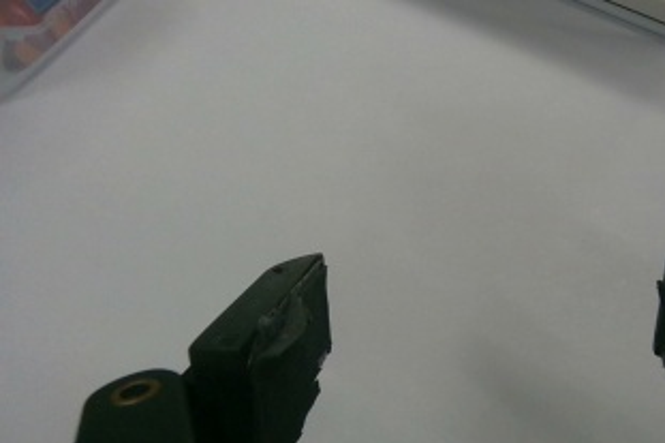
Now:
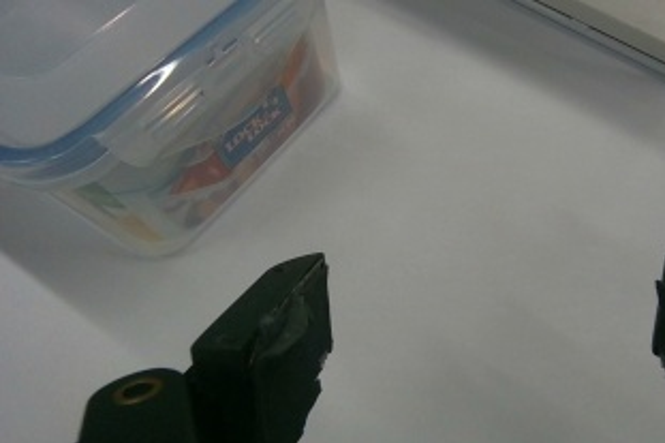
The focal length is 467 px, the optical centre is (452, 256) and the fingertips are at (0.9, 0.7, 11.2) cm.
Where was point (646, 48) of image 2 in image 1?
[642, 8]
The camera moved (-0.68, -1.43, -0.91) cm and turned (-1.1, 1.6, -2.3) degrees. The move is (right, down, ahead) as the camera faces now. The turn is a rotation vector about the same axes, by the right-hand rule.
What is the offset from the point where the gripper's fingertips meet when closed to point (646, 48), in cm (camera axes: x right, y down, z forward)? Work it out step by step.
Same point in image 1: (642, 8)
Lens distortion: small
With the camera's turn undone = (642, 8) rotated by (1.1, -1.6, 2.3) degrees = (639, 7)
Parallax in y = 7 - 48 = -41 px
Pixels from centre = 7 - 256 = -249 px
Depth = (focal length · move down - pixels from centre · move ahead) / parallax = (467 · (-1.43) - (-249) · (-0.91)) / (-41) = (-667.81 - 226.59) / (-41) = -894.4 / (-41) = 21.8 cm
Right of the camera ≈ 9.2 cm
Down from the camera ≈ -9.8 cm
From the fingertips = (right, down, depth) - fingertips = (9.2, -9.8, 21.8) - (0.9, 0.7, 11.2) = (8.3, -10.5, 10.6) cm
Would the fingertips close on that exact spot? no
